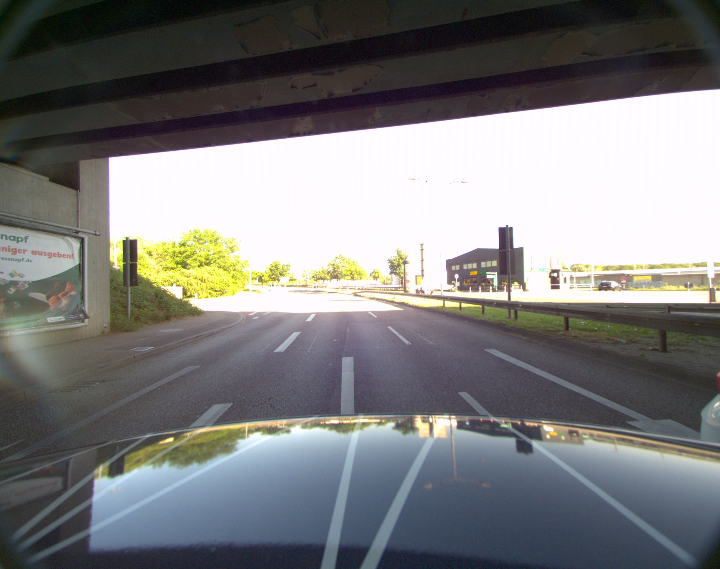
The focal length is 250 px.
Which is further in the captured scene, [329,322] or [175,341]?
[329,322]

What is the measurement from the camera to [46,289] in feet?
21.9

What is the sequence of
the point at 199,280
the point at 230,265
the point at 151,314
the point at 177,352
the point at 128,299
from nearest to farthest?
the point at 177,352, the point at 151,314, the point at 128,299, the point at 199,280, the point at 230,265

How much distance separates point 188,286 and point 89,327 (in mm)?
38511

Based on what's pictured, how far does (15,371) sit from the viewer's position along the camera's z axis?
5163 mm

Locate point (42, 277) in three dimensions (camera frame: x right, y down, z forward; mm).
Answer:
(-8354, -262, 6620)

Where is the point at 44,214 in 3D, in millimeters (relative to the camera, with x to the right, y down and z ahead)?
(-8487, -1952, 6780)

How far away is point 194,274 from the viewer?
1639 inches

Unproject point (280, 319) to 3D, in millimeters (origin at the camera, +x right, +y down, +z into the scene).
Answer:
(-4667, 1813, 14500)

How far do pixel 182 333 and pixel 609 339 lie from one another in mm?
12921

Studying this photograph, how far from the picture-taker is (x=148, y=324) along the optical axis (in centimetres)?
1046

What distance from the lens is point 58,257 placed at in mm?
6964

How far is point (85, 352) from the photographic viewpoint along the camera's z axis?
21.5 feet

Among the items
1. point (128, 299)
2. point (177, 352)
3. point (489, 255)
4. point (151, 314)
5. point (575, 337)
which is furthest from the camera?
point (489, 255)

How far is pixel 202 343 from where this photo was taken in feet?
27.9

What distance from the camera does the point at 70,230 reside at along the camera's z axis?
7.36 meters

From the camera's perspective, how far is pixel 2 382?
457cm

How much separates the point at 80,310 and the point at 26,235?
224 cm

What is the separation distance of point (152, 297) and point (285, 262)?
44498 millimetres

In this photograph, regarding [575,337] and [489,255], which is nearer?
[575,337]

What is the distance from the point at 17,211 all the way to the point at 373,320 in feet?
37.2

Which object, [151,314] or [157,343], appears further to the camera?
[151,314]

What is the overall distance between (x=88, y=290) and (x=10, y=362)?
2.64 metres
